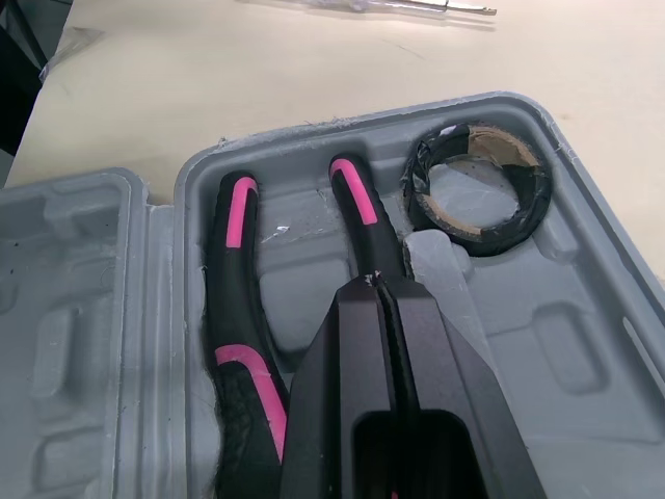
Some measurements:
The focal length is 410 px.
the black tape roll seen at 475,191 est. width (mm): 44
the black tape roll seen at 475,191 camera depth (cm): 13.0
